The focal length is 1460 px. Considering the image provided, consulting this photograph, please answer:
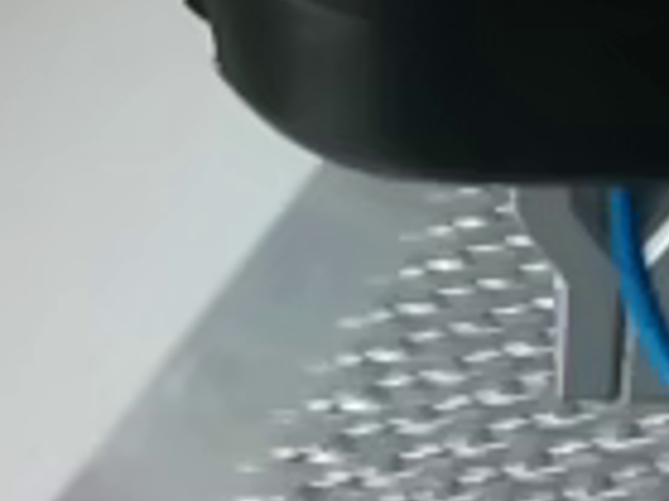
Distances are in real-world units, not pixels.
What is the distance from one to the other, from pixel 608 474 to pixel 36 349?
106.9 centimetres

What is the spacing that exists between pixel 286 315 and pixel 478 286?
2.50 inches

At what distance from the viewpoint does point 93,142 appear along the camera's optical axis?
160.3 centimetres

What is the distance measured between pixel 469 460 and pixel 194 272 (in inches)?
41.20

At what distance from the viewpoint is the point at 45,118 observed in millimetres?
1640

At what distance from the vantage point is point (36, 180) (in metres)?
1.578

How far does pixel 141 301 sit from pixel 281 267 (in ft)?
3.171

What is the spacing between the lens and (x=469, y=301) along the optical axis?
46.9 cm

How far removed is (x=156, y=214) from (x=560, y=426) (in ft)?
3.681

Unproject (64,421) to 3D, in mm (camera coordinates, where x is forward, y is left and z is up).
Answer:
(1362, 242, -156)

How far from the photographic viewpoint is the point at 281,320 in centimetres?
48.0

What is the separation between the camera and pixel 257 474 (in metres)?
0.443

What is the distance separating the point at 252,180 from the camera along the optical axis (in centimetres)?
153.2

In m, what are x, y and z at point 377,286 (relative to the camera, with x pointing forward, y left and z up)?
(0.481, -0.014, -0.012)

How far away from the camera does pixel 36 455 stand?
134.2cm

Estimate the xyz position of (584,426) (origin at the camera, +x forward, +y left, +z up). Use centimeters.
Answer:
(42.9, -7.4, -5.2)

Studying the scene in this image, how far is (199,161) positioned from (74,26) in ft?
0.921

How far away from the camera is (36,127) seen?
5.350ft
